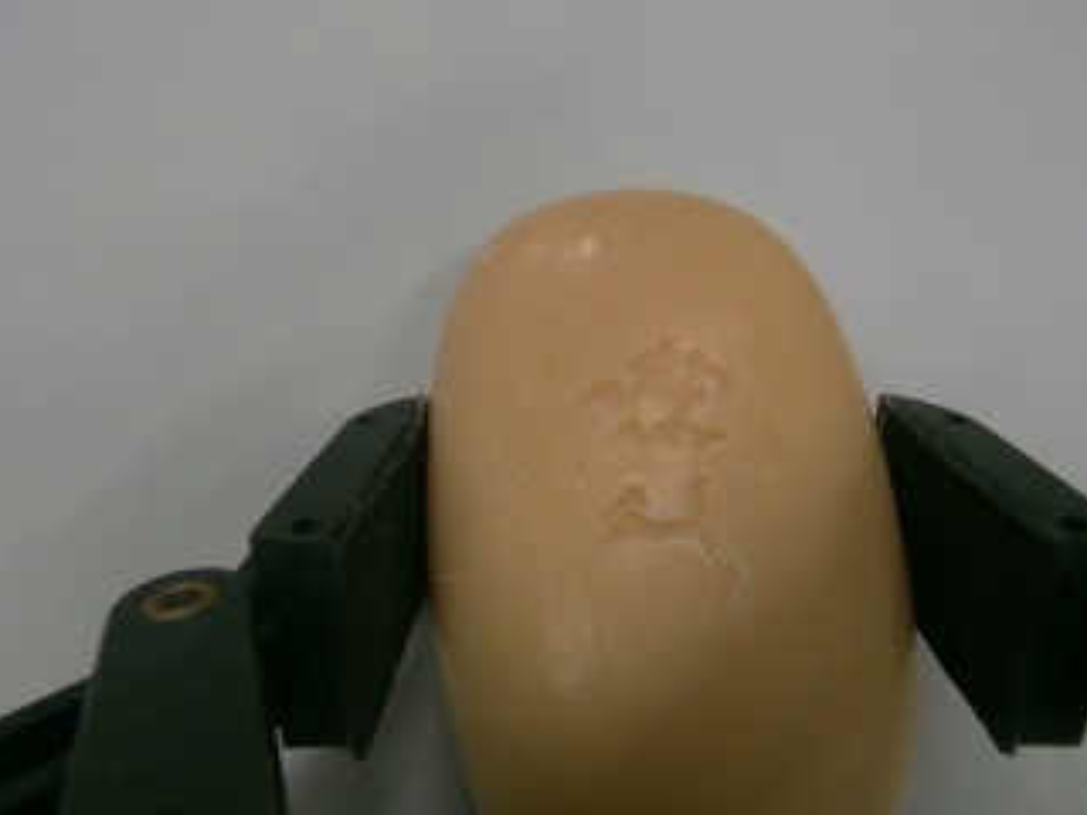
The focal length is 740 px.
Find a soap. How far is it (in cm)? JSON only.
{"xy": [670, 572], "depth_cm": 7.2}
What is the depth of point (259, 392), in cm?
11.5
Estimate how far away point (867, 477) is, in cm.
8.2
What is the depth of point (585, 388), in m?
0.080
